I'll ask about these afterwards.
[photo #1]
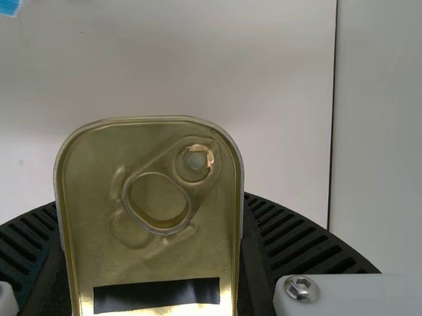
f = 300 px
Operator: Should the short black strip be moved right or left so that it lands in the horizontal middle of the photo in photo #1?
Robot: right
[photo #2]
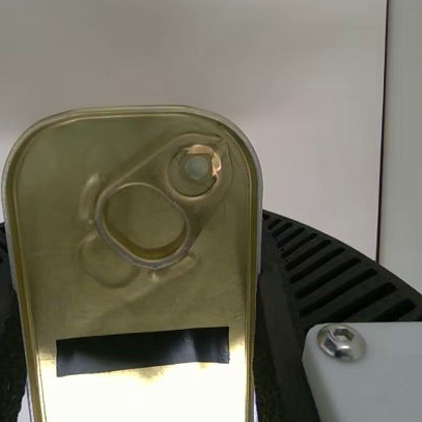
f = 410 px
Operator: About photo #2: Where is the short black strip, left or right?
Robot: left
